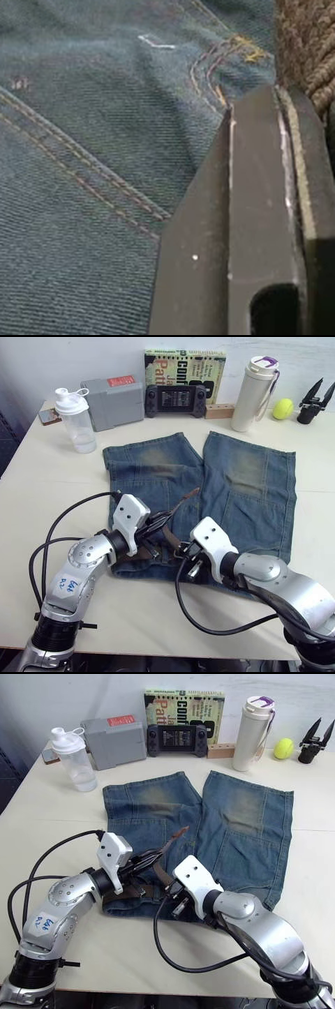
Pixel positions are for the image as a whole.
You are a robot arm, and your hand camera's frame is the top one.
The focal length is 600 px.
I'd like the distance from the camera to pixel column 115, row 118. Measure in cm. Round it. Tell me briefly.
22 centimeters from the camera.
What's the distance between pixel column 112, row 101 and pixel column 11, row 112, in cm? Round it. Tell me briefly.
About 3 centimeters.
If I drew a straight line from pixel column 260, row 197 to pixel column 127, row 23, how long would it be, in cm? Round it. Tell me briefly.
Roughly 20 centimeters.
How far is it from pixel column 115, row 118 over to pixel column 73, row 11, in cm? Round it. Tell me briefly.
Best guess: 7 centimeters.
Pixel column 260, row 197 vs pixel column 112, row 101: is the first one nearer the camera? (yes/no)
Yes.
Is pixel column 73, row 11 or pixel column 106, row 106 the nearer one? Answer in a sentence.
Pixel column 106, row 106 is closest.
